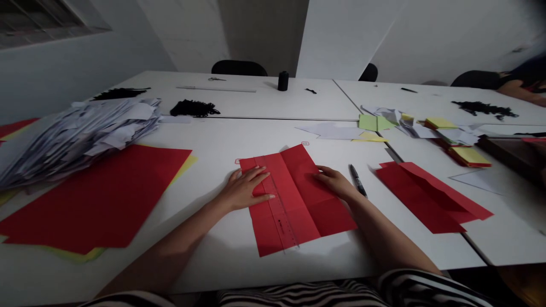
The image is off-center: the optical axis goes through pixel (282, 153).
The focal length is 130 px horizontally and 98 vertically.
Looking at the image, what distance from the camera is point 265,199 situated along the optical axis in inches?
12.65

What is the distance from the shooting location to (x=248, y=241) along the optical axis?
0.27 m

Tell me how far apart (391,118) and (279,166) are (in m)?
0.59

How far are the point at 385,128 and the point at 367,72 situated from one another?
3.307 feet

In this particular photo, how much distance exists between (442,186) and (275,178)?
465 millimetres

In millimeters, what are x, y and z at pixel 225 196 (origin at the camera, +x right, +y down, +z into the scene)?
(-124, 125, 294)

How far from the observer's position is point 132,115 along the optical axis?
36.6cm

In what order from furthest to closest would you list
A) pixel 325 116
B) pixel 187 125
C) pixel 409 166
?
pixel 325 116 → pixel 187 125 → pixel 409 166

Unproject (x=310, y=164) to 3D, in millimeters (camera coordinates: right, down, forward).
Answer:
(82, 43, 382)

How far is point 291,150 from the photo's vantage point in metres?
0.42

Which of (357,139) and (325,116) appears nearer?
(357,139)

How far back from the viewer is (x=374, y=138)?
533 mm

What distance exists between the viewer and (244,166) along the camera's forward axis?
398 mm

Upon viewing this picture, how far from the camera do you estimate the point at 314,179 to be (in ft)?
1.17

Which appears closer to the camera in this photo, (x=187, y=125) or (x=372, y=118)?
(x=187, y=125)

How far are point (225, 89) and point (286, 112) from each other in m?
0.40

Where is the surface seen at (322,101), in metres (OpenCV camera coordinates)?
(0.211, -0.362, 0.703)

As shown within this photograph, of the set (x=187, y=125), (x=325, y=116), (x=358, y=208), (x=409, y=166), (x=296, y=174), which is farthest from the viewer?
(x=325, y=116)

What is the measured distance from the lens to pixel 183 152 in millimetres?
411

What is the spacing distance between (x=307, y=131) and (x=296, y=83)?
57.2 cm

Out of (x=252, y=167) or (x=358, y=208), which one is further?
(x=252, y=167)

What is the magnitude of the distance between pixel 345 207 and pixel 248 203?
21.6 cm

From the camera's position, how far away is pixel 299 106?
0.65m
